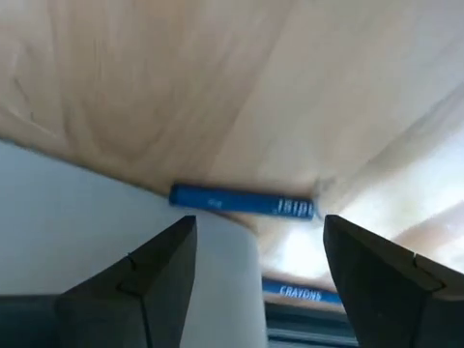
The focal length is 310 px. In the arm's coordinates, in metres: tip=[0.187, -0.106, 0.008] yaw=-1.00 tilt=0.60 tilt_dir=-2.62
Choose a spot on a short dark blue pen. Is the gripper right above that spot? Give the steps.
Short dark blue pen: at (243, 202)
Going straight down, the gripper lands at: (261, 209)
Error right in the picture ≈ -0.006 m
Error up in the picture ≈ 0.003 m
Picture right, in the arm's axes = (cos(yaw), sin(yaw)) = (cos(-1.00), sin(-1.00)) = (0.540, -0.841)
Picture up, in the arm's axes = (-sin(yaw), cos(yaw)) = (0.841, 0.540)
Move = error right × picture right + error up × picture up = -0.006 × (0.540, -0.841) + 0.003 × (0.841, 0.540) = (-0.001, 0.007) m
Target = tip + move = (0.187, -0.106) + (-0.001, 0.007) = (0.186, -0.099) m
Length of the move = √((-0.001)² + 0.007²) = 0.007 m
Lined up (within 0.02 m)? 0.007 < 0.02, so yes
